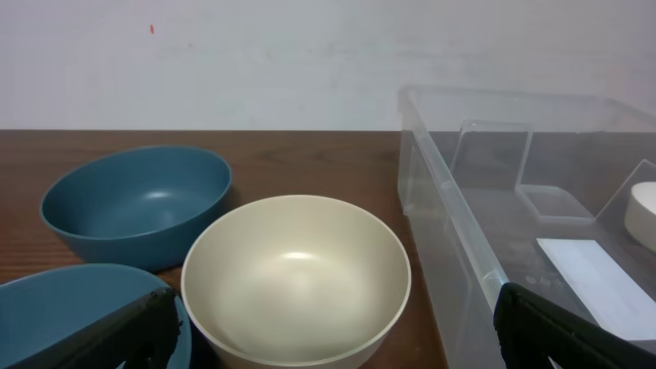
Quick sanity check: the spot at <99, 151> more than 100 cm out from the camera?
No
